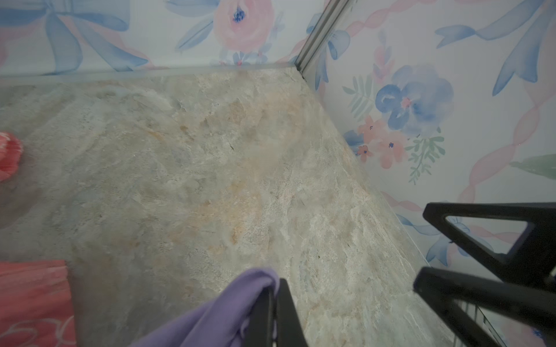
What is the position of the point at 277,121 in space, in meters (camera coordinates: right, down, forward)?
(0.008, -0.115, 0.423)

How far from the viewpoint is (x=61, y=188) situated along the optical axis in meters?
0.22

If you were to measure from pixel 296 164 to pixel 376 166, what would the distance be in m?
0.29

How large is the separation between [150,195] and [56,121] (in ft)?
0.45

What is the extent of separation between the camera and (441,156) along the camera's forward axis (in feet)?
1.45

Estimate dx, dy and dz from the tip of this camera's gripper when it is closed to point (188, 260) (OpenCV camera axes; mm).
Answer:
(-107, 47, 152)

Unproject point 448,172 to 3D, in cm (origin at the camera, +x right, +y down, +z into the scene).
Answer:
(39.8, -1.3, 44.2)

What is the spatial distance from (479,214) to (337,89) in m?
0.49

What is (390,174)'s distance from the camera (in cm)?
53.6

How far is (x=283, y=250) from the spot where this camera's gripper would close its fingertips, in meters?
0.23

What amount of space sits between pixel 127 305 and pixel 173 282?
0.04 meters

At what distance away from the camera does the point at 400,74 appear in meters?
0.44

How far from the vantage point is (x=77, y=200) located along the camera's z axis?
0.22 metres

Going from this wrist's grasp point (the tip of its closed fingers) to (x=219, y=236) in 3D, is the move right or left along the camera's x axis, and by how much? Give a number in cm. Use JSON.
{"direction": "left", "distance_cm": 7.6}

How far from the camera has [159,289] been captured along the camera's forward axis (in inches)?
8.75

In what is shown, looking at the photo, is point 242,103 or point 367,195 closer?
point 242,103

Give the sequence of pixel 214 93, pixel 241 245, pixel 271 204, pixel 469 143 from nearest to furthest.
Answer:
1. pixel 241 245
2. pixel 271 204
3. pixel 214 93
4. pixel 469 143

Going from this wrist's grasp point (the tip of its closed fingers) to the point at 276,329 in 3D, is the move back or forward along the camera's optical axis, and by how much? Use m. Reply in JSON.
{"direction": "back", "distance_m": 0.022}

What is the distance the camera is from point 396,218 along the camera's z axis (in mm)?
484

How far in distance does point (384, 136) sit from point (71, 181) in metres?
0.61

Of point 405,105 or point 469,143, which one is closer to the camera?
point 469,143

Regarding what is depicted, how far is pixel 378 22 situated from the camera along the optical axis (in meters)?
0.44

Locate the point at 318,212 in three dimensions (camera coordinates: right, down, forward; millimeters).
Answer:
(87, 62, 377)

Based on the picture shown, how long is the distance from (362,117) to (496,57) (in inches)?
9.76

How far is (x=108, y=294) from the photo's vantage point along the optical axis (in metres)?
0.20

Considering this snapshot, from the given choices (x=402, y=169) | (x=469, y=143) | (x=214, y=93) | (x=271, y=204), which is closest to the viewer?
(x=271, y=204)

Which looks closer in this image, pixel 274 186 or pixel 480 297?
pixel 480 297
